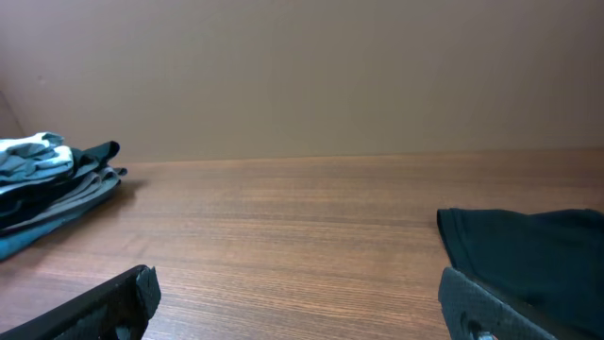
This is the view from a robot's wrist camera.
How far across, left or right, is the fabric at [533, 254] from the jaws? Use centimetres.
24.7 right
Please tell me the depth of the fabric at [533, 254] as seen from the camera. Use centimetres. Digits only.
32.1
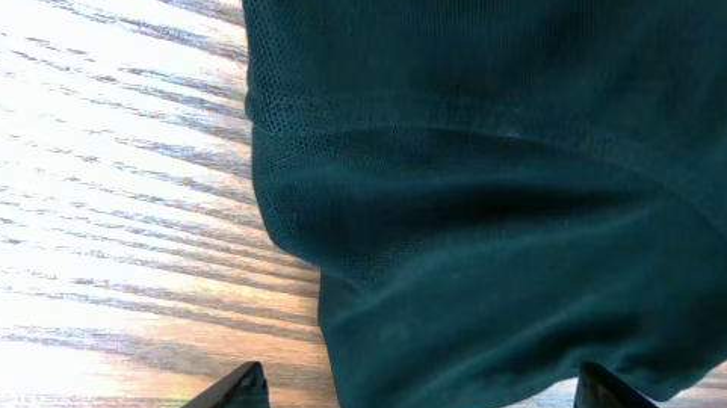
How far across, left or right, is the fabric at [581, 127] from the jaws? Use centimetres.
4.2 right
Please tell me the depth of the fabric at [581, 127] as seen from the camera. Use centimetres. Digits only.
12.9
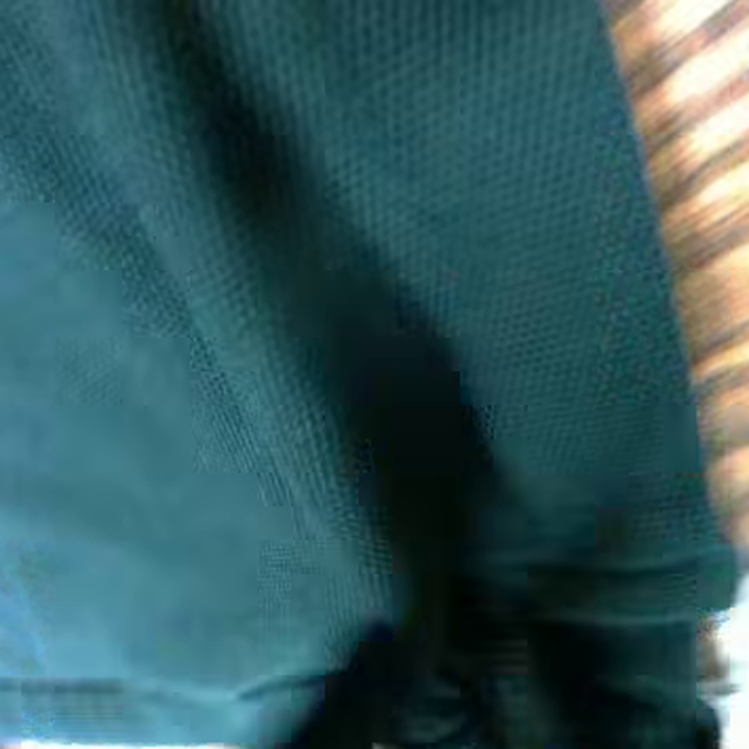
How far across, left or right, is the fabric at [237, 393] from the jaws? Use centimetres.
2.4 left
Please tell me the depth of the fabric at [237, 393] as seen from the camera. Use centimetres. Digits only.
7.7
